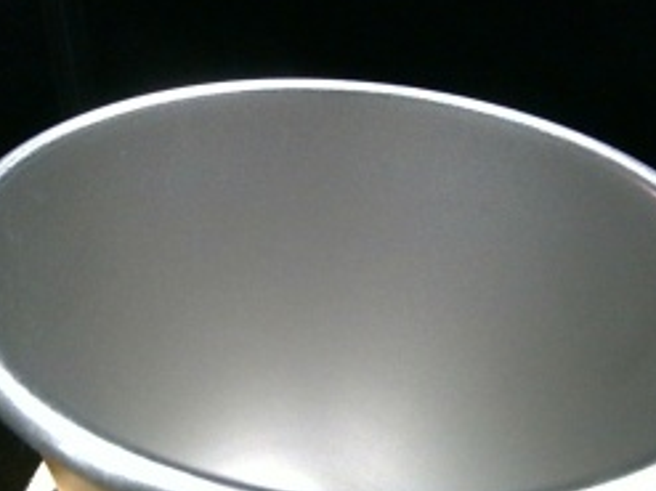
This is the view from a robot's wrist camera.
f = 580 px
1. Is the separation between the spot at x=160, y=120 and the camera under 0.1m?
Yes
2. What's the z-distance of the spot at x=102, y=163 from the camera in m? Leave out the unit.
0.069
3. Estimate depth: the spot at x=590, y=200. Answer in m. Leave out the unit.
0.071
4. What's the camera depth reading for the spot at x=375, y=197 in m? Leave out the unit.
0.088
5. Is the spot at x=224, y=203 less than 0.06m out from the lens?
No
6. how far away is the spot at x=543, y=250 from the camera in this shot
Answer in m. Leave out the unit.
0.076
